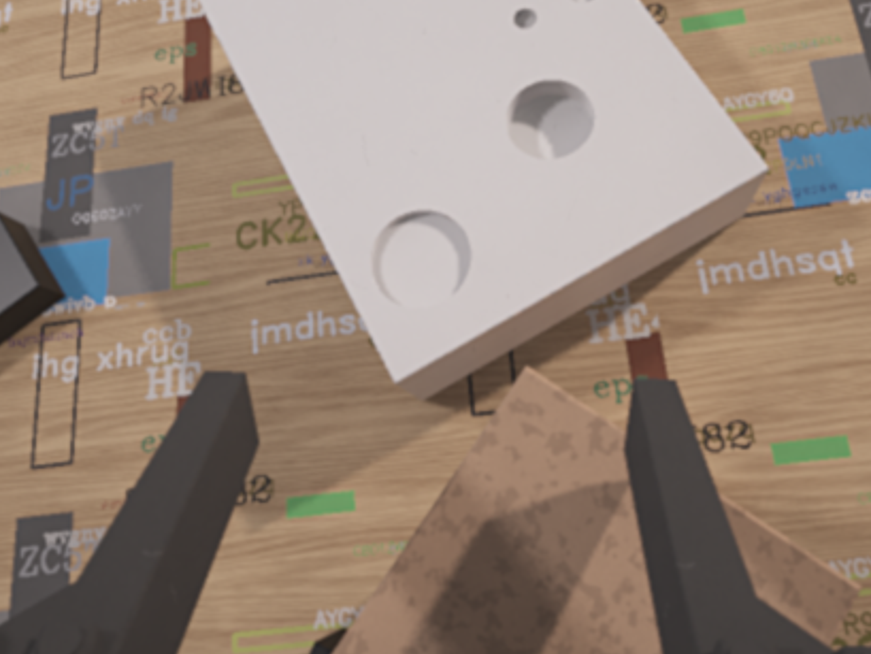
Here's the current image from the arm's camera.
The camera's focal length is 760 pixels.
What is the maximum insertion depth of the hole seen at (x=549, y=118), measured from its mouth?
roughly 0.012m

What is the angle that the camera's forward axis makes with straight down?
roughly 17°

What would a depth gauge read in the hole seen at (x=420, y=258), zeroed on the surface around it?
roughly 0.004m

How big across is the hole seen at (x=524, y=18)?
roughly 0.010m

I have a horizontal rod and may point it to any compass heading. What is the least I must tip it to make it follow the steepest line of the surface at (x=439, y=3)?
roughly 0°

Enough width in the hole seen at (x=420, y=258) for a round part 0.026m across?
yes

